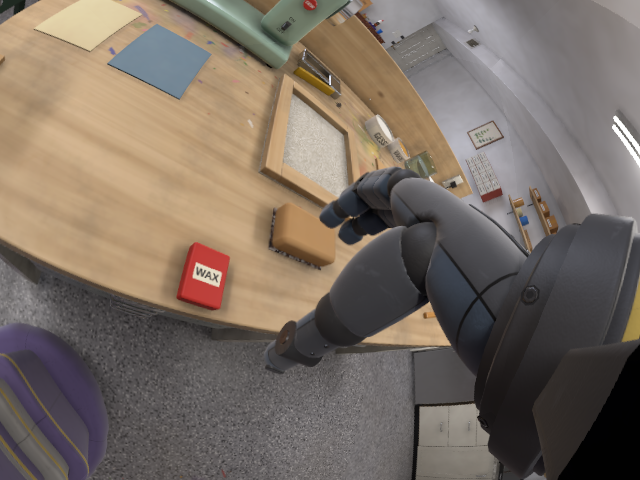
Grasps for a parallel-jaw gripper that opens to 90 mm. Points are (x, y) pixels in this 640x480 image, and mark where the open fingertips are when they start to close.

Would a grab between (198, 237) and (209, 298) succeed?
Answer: No

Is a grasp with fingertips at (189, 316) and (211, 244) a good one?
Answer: Yes

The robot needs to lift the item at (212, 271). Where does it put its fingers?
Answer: [[172, 267], [227, 287]]

